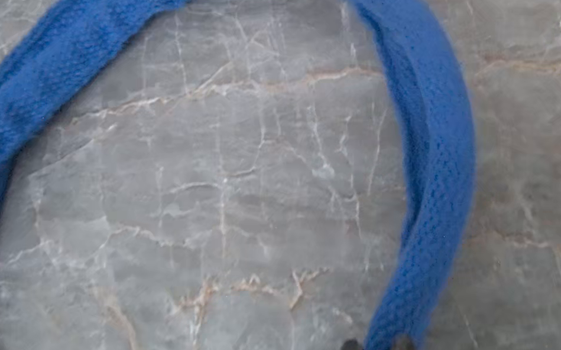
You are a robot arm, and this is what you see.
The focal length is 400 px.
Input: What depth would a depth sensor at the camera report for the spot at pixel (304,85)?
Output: 14.4 centimetres.
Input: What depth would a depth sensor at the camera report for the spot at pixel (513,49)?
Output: 12.1 centimetres.
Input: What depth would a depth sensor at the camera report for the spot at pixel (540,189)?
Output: 11.3 centimetres.
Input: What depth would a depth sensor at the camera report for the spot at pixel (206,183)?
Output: 15.0 centimetres.
